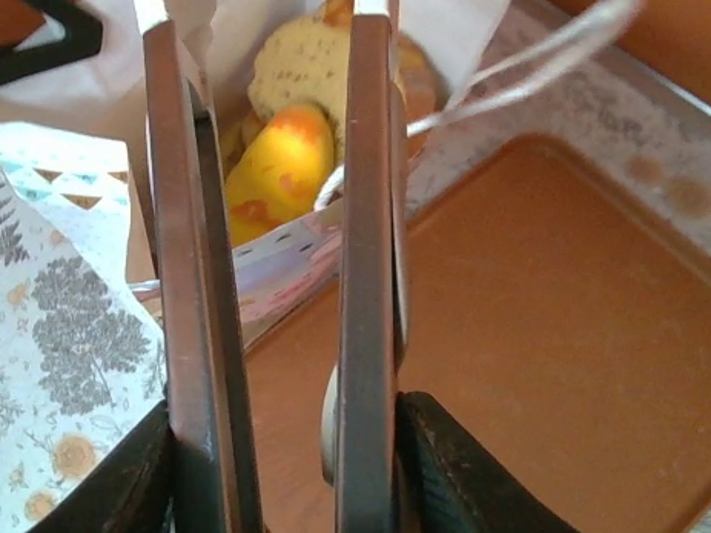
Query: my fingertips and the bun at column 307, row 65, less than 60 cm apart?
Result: yes
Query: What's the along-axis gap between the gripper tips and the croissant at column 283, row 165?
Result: Looks like 22.8 cm.
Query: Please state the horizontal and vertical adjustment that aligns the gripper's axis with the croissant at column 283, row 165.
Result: It's 0.2 cm to the left and 4.4 cm down.
